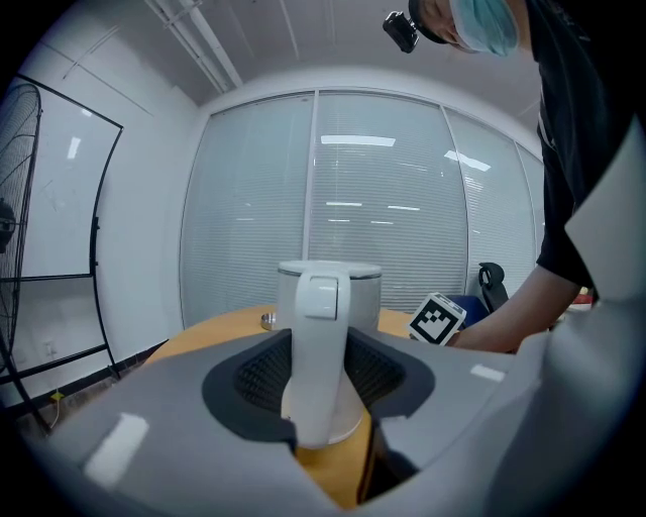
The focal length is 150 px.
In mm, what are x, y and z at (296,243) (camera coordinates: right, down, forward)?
(-162, -81, 917)

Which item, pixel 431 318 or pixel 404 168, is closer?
pixel 431 318

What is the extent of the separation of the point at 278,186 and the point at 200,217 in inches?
27.04

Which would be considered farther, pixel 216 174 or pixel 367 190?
pixel 216 174

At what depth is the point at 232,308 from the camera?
949 mm

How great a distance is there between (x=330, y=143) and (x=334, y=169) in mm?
213

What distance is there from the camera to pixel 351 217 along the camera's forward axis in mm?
897

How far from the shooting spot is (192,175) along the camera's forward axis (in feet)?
3.32

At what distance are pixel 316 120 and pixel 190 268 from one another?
1.51 meters

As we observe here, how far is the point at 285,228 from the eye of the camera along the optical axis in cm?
92.4

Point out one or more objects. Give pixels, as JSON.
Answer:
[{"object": "white kettle", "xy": [356, 288]}]

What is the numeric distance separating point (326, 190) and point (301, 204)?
182 millimetres

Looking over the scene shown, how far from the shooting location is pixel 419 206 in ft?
2.82

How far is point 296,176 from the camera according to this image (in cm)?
92.4

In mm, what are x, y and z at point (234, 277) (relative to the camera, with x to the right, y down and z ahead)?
(-601, 137, 951)

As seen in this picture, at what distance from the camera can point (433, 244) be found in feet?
2.79

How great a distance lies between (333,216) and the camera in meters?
0.91

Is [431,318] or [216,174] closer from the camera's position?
[431,318]
